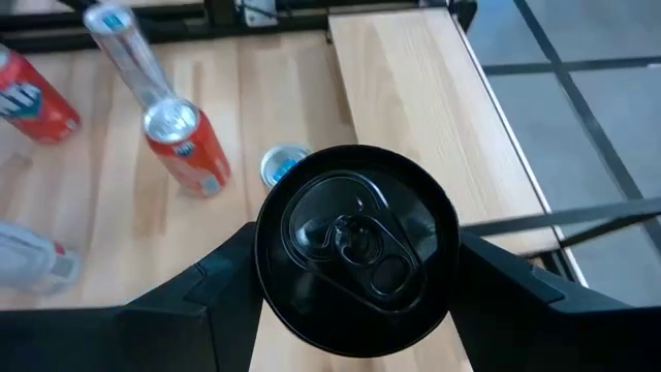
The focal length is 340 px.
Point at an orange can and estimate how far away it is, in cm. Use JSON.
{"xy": [180, 134], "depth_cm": 32.6}
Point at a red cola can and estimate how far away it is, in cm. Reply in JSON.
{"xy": [35, 107], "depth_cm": 39.9}
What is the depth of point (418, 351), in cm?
35.8
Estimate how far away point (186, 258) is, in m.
0.393
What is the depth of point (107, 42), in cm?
38.1
